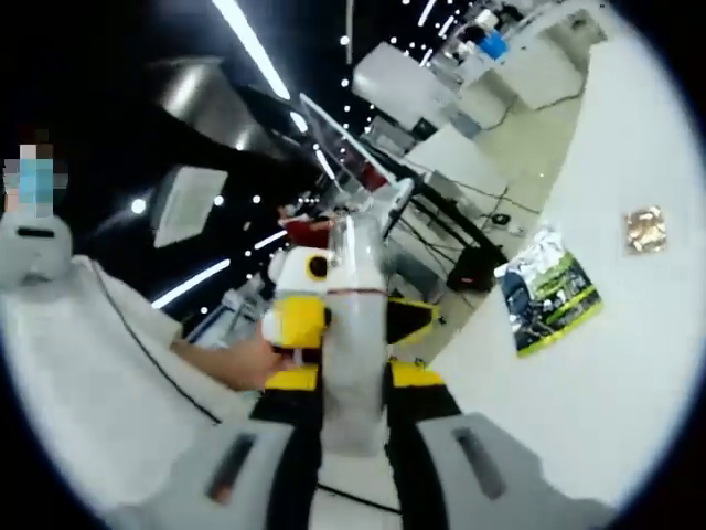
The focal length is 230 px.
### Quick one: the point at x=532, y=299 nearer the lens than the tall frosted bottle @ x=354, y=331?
No

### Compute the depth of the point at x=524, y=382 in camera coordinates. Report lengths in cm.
16.8

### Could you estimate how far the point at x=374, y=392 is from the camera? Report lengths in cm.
9.1

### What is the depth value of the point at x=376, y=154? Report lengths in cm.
52.6

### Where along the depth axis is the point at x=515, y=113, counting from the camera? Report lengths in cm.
208.9

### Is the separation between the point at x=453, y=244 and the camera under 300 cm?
Yes

